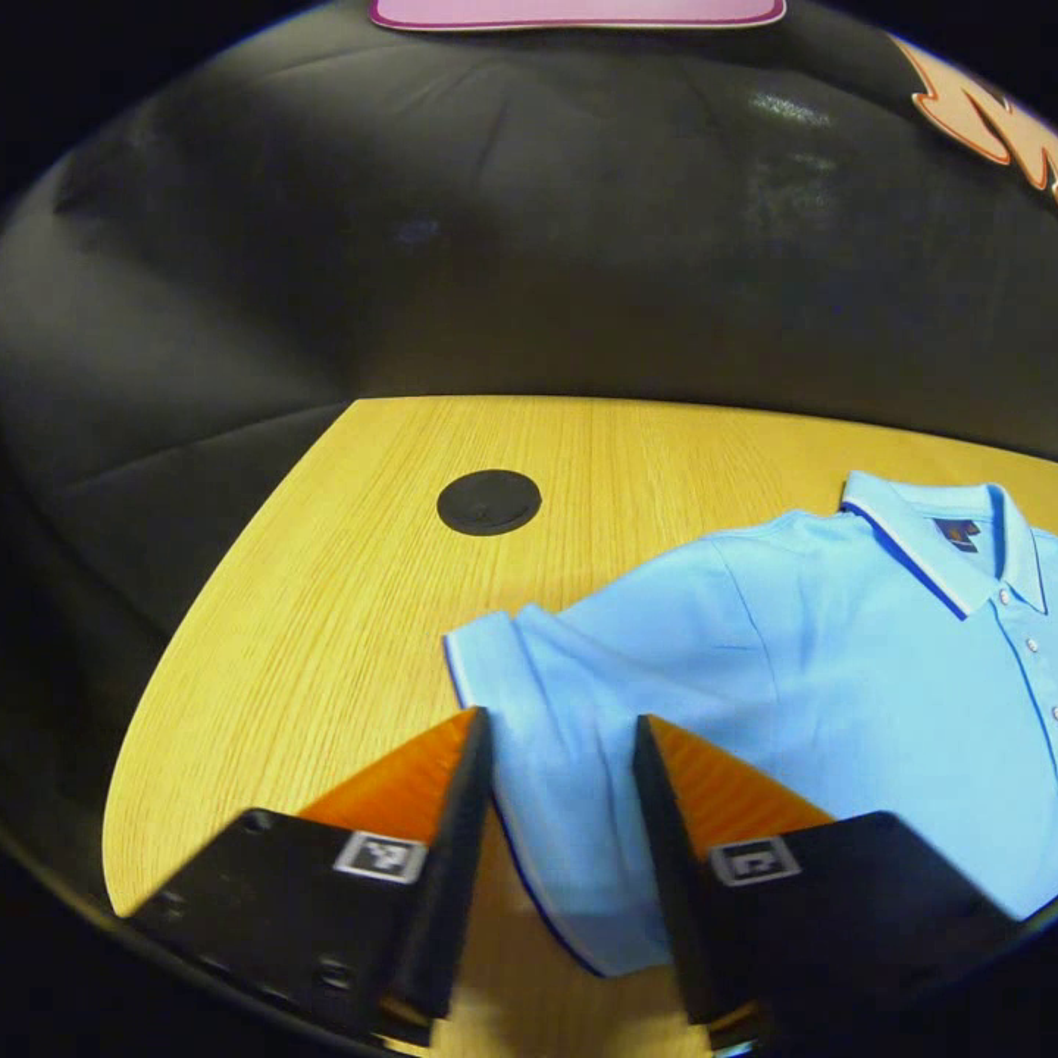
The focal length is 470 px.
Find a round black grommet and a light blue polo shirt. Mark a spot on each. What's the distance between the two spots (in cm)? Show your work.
Round black grommet: pixel (488, 503), depth ≈ 24.6 cm
Light blue polo shirt: pixel (879, 691), depth ≈ 15.4 cm
Gap in the image plane ≈ 19.4 cm
Depth gap = 24.6 − 15.4 = 9.2 cm
Total distance = √(gap in the image plane² + depth gap²) = √(19.4² + 9.2²) = 21.5 cm
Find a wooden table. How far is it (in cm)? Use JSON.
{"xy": [321, 588], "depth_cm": 20.3}
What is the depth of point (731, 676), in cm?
16.5
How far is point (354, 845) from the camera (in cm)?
6.2
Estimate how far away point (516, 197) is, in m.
0.20
